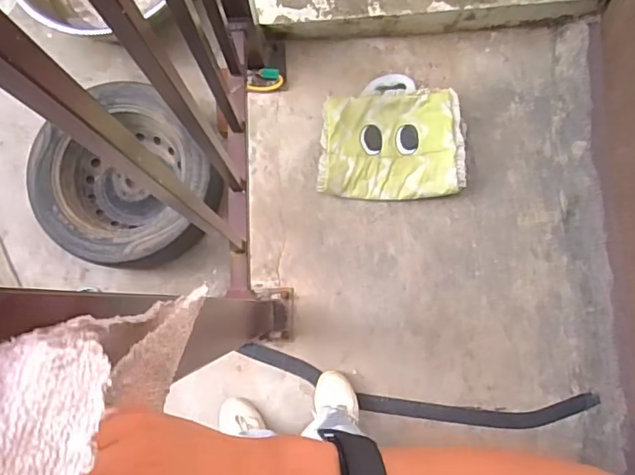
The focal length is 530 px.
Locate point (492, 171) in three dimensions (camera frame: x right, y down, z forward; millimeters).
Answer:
(476, -179, 1435)

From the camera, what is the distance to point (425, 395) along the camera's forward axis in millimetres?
1346

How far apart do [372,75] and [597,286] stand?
838mm

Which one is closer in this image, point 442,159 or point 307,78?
point 442,159

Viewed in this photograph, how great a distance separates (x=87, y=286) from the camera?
186.2 cm

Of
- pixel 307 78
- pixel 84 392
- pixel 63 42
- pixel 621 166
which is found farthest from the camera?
pixel 63 42

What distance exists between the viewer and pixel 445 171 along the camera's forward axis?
136.7cm

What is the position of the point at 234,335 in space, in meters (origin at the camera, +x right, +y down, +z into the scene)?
(-0.215, 0.256, 1.365)

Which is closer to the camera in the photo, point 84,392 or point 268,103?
point 84,392

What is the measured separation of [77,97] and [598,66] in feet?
4.806

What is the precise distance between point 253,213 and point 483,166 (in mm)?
643

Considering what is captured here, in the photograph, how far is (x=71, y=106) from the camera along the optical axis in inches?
13.94

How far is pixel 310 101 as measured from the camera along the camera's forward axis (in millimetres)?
1484

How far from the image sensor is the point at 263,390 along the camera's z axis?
4.416ft

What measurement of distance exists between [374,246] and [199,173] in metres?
0.624

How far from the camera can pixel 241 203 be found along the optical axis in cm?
116.0

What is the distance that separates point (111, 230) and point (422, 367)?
3.424 ft

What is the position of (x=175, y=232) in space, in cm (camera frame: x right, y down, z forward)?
(-46.1, -1.7, 171.0)

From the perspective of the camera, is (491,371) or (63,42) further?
(63,42)

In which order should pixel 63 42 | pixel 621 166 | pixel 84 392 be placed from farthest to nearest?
pixel 63 42 → pixel 621 166 → pixel 84 392

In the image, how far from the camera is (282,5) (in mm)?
1408

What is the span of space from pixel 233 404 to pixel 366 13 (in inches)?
42.13

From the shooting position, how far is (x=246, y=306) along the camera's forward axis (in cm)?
137.7
